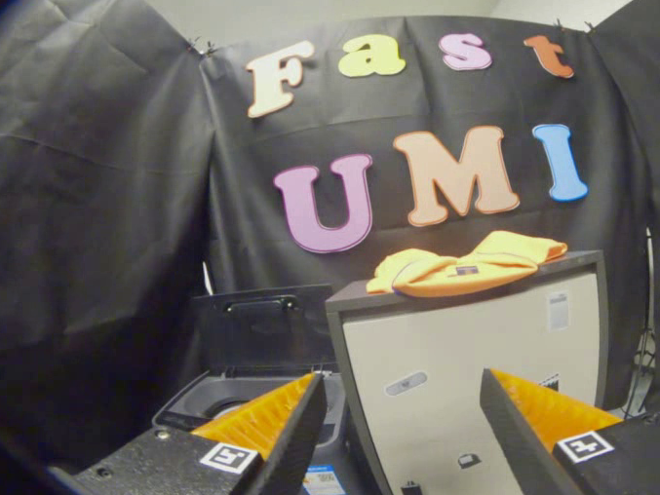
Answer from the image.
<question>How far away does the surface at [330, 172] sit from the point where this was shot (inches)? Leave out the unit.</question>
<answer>35.5</answer>
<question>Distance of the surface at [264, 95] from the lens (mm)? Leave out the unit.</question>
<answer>954</answer>
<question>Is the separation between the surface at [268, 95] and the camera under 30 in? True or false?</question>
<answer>False.</answer>
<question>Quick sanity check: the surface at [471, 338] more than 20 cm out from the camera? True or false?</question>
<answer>True.</answer>
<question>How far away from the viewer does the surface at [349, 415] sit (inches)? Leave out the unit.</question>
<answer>18.0</answer>
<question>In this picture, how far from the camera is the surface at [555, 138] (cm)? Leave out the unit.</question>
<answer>74.3</answer>
